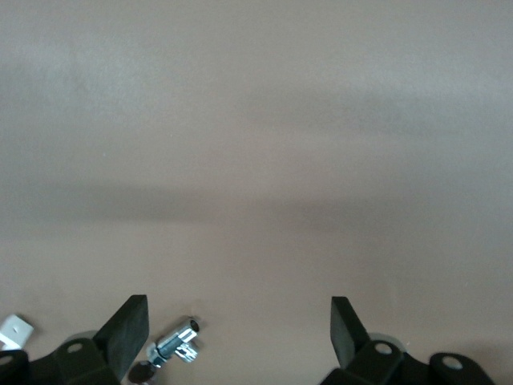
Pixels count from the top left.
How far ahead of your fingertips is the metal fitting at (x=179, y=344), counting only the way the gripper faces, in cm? 15.1 cm in the pointing direction.
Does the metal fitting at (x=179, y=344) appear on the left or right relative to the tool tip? Going by the photo, left.
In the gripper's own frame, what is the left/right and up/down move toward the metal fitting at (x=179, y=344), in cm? Go 7.4 cm left and 10.7 cm down.
